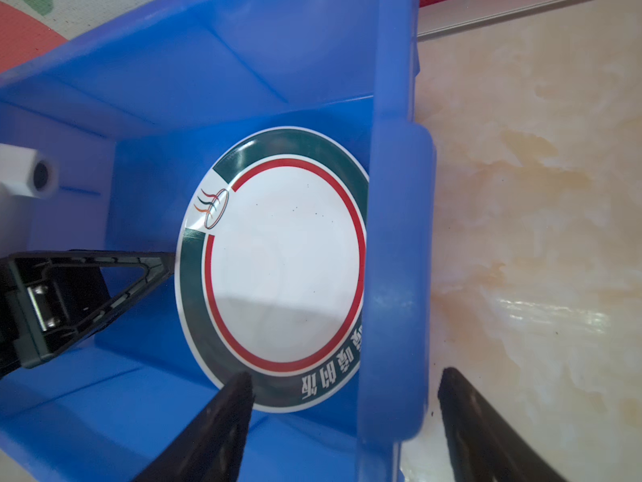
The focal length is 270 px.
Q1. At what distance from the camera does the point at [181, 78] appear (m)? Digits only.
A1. 0.190

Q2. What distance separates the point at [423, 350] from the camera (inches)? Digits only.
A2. 3.0

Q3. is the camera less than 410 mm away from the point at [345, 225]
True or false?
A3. true

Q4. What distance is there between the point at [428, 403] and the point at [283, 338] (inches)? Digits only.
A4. 4.9

